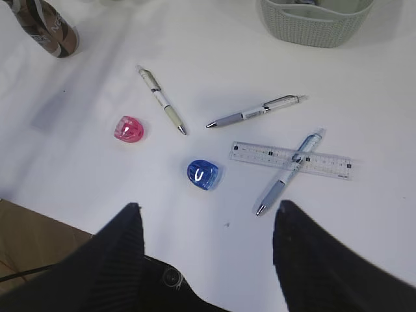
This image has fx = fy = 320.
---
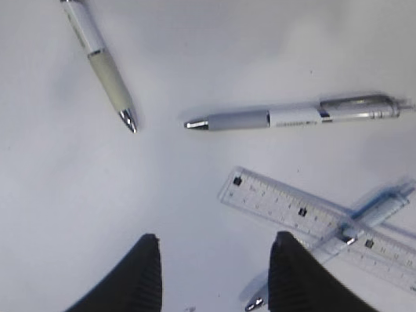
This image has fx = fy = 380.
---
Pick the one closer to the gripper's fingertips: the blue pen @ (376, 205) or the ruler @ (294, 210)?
ruler
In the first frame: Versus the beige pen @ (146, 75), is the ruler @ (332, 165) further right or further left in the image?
right
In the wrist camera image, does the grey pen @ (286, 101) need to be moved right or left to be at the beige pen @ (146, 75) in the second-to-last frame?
left
